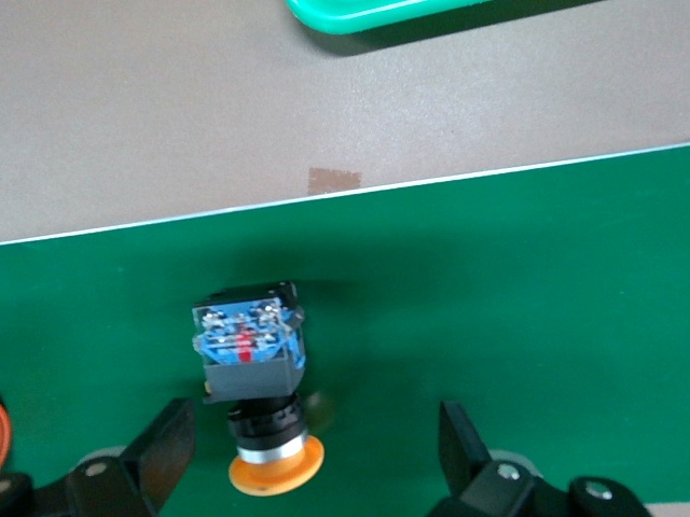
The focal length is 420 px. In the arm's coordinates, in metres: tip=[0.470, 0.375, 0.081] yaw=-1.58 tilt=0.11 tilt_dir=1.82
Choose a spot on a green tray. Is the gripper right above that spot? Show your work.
Green tray: at (334, 16)
Where the gripper would land: (326, 392)
Error right in the picture ≈ 0.001 m
Error up in the picture ≈ 0.169 m
Picture right, in the arm's axes = (cos(yaw), sin(yaw)) = (cos(-1.58), sin(-1.58)) = (-0.009, -1.000)
Picture up, in the arm's axes = (-sin(yaw), cos(yaw)) = (1.000, -0.009)
Move = error right × picture right + error up × picture up = 0.001 × (-0.009, -1.000) + 0.169 × (1.000, -0.009) = (0.169, -0.003) m
New position = tip + move = (0.470, 0.375) + (0.169, -0.003) = (0.639, 0.372) m
Length of the move = √(0.169² + (-0.003)²) = 0.169 m
Lined up (within 0.02 m)? 0.169 ≥ 0.02, so no
